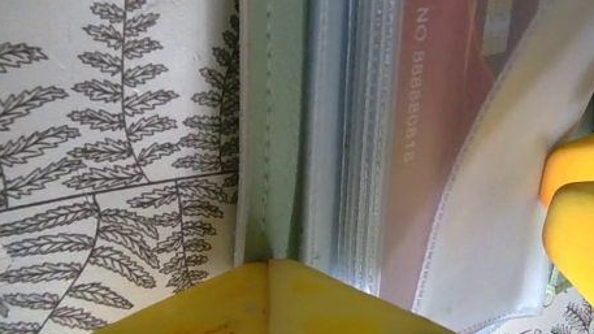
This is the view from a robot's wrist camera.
Verify: TCP axis passes within 3cm of the red credit card at x=451, y=90. Answer: No.
How far must the jaws travel forward to reach the level of the red credit card at x=451, y=90? Use a full sentence. Answer: Along where the gripper points, the separation between its tips and the red credit card at x=451, y=90 is 1.8cm.
